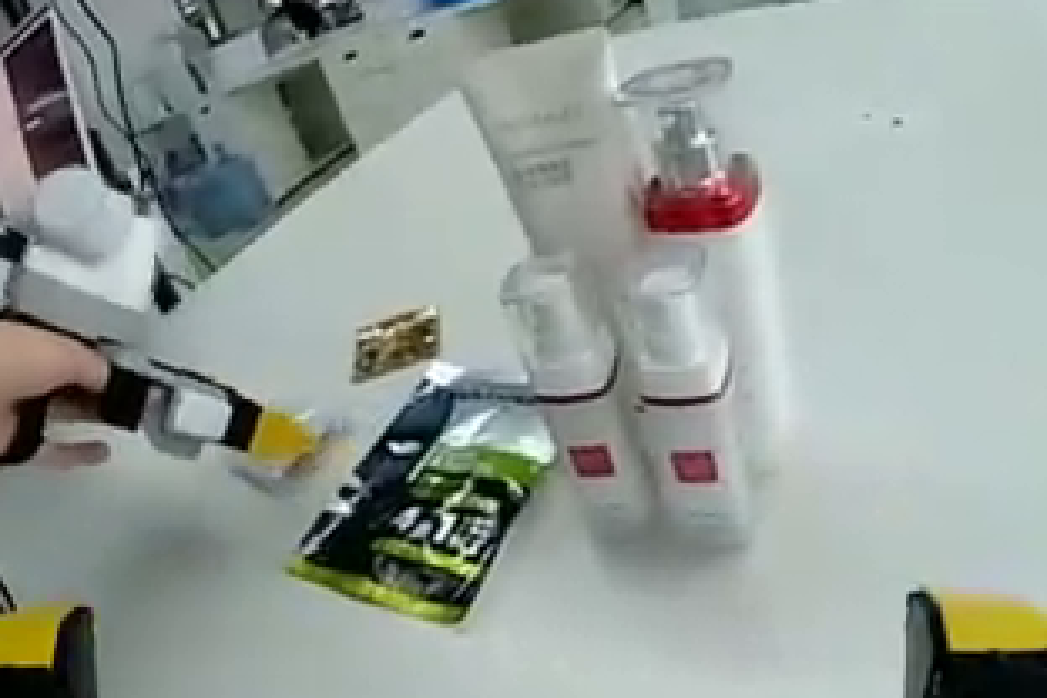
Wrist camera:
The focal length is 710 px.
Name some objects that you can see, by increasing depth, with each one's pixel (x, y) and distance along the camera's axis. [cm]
white red pump bottle: [689, 424], 21.5 cm
white red pump bottle: [699, 192], 22.3 cm
white red pump bottle: [568, 350], 22.8 cm
black green snack packet: [417, 525], 31.4 cm
small gold packet: [404, 340], 48.4 cm

